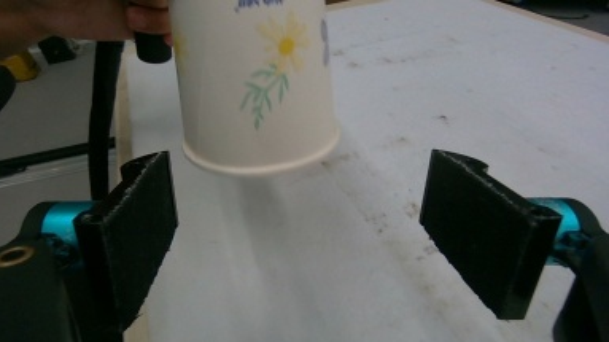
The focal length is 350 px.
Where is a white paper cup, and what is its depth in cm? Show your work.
Pixel: (261, 131)
Edges: (179, 91), (330, 77)
Apparent size = √((330 − 179)² + (91 − 77)²) = 152 px
True size ≈ 5.9 cm
Distance from the camera = focal length × true size ÷ apparent size = 350 × 5.9 ÷ 152 = 13.6 cm
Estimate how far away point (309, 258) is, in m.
0.204
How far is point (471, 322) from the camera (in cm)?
16.9
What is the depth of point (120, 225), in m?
0.075
